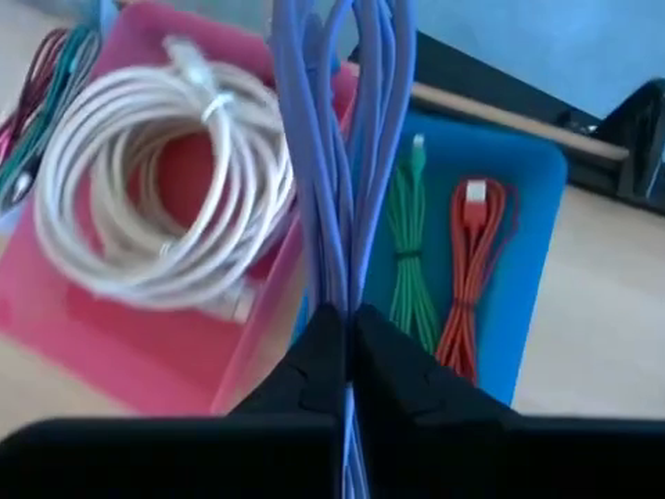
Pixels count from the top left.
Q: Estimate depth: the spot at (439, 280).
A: It's roughly 315 millimetres from the lens.
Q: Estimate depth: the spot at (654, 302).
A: It's roughly 302 millimetres from the lens.
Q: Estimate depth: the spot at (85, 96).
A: It's roughly 276 millimetres from the lens.
